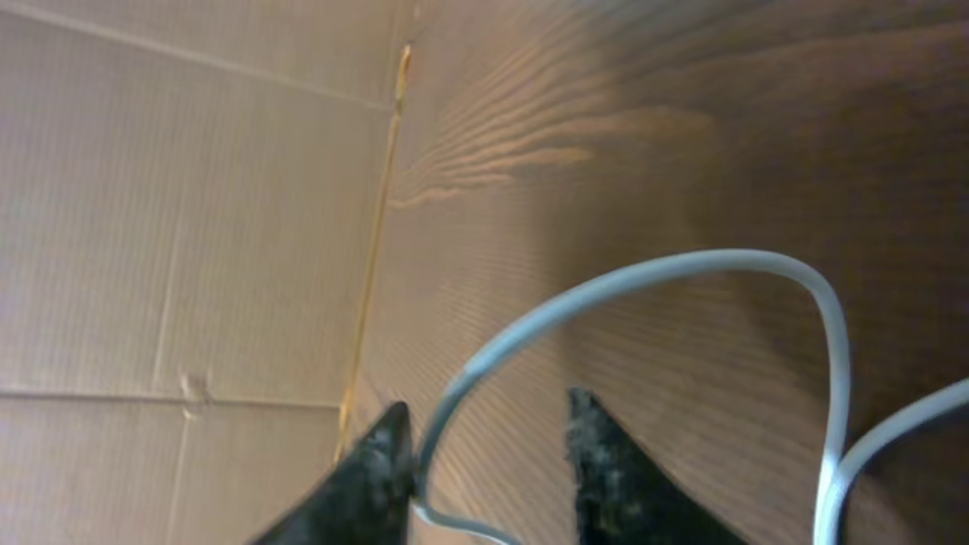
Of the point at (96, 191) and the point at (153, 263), the point at (96, 191) is higher.
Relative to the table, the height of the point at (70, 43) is 0.33 m.
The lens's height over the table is 0.11 m.
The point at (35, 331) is 0.33 m above the table.
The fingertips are 0.07 m off the table.
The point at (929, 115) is 0.00 m above the table.
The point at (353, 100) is 0.06 m above the table.
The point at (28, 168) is 0.35 m above the table.
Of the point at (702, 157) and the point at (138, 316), the point at (702, 157) is lower.
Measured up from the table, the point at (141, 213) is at 0.25 m.
